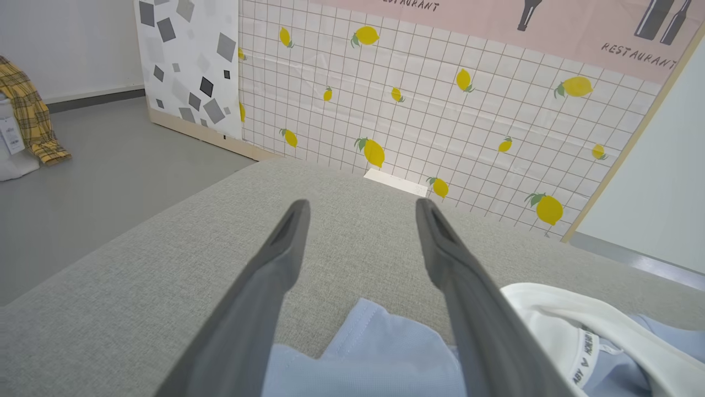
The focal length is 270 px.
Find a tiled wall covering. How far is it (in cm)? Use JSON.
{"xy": [439, 130], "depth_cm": 85.4}
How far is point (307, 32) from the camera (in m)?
0.862
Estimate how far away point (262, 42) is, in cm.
92.8
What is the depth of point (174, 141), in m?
1.211
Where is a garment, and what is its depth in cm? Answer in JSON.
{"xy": [57, 155], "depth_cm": 91.6}
